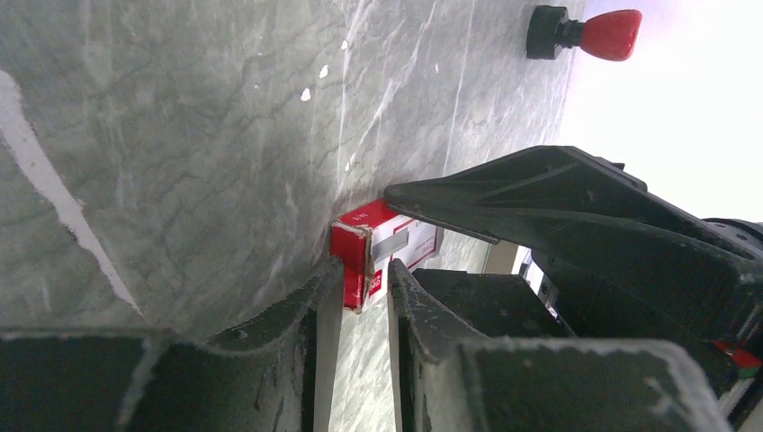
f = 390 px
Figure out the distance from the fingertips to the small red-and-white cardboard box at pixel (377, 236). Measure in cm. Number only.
1.2
